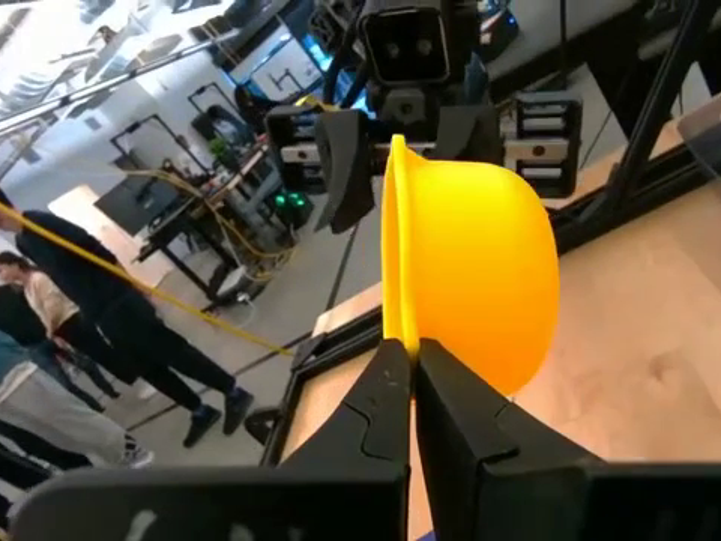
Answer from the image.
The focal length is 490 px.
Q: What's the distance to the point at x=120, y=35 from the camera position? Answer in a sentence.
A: The camera sees the point at x=120, y=35 at a depth of 4.74 m.
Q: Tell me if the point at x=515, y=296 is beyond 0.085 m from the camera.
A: yes
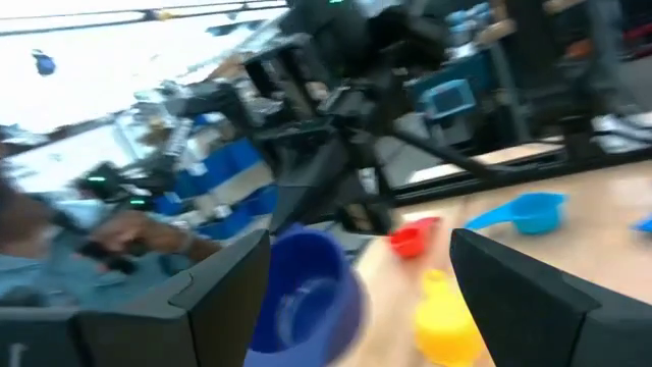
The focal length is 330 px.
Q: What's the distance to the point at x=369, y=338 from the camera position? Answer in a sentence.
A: The camera sees the point at x=369, y=338 at a depth of 0.41 m.
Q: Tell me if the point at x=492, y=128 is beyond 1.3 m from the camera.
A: yes
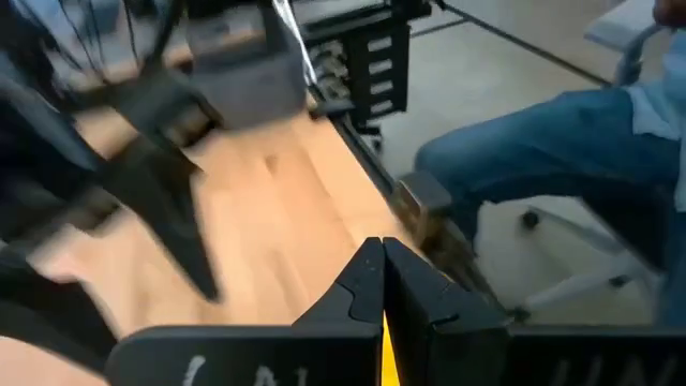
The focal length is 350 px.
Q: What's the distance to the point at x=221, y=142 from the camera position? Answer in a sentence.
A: The camera sees the point at x=221, y=142 at a depth of 0.43 m.
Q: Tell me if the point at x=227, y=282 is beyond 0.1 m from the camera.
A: yes
